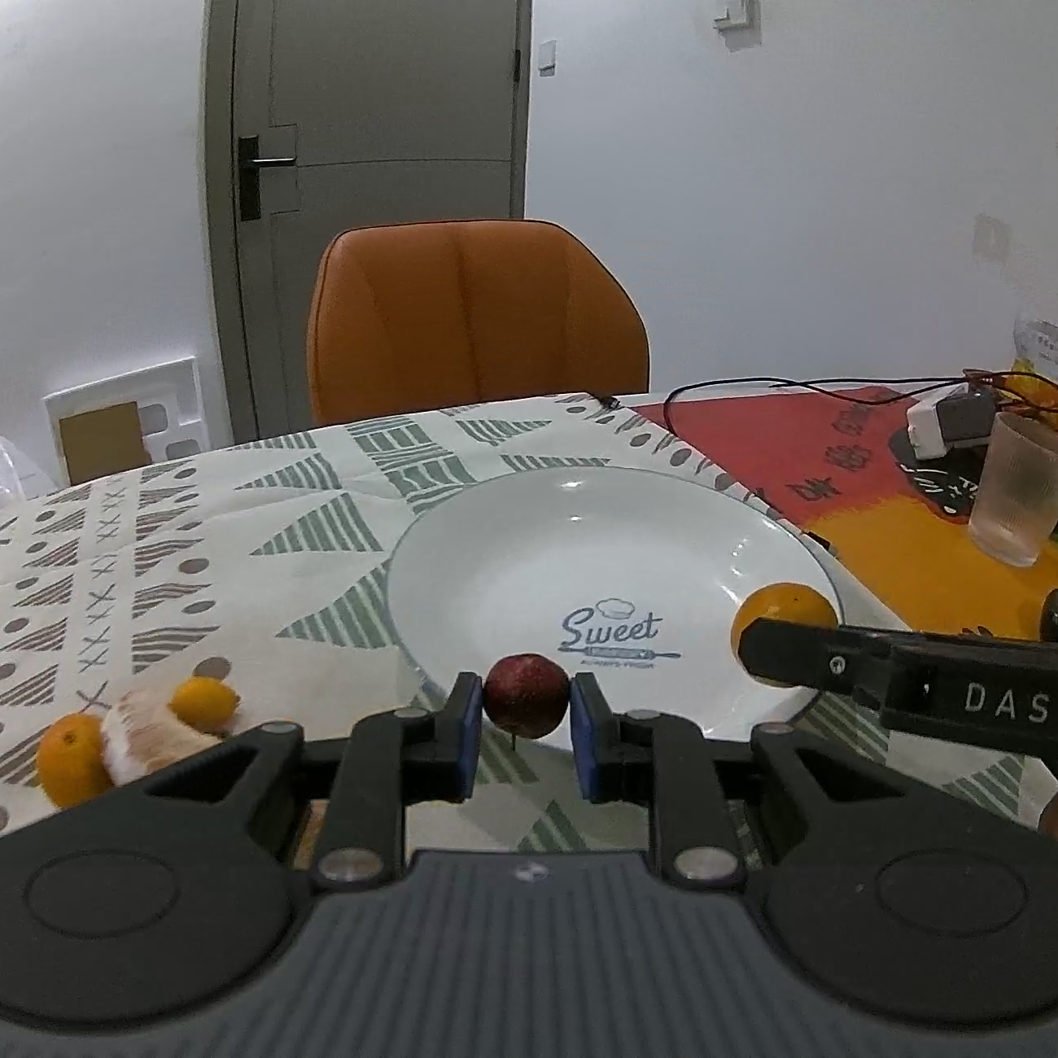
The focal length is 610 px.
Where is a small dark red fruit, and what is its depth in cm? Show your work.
Pixel: (527, 688)
Endpoints: (526, 653), (526, 737)
Span in pixels = 737 - 653 = 84 px
True span ≈ 2.1 cm
Distance = focal length · true span / span in pixels = 610 · 2.1 / 84 = 15.2 cm
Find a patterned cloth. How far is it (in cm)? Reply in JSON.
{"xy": [242, 563], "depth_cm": 32.0}
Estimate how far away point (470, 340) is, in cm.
78.2
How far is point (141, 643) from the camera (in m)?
0.25
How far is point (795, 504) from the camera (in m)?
0.42
